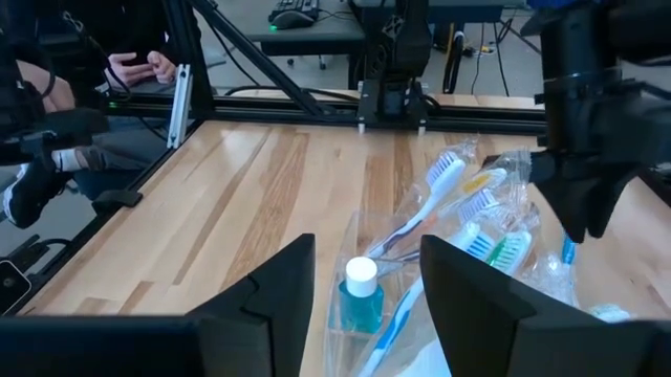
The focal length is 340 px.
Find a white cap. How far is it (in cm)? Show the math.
Location: (362, 267)
Edge pixels: (361, 257), (361, 296)
Apparent size = 296 − 257 = 39 px
Real size ≈ 2.8 cm
Distance = focal length × real size ÷ apparent size = 340 × 2.8 ÷ 39 = 24.4 cm
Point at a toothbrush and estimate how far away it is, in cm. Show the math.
Location: (511, 250)
Edge pixels: (499, 242), (524, 258)
Apparent size = √((524 − 499)² + (258 − 242)²) = 30 px
Real size ≈ 1.5 cm
Distance = focal length × real size ÷ apparent size = 340 × 1.5 ÷ 30 = 17.0 cm
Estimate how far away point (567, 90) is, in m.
0.286
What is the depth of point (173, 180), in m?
0.493
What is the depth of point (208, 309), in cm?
6.2
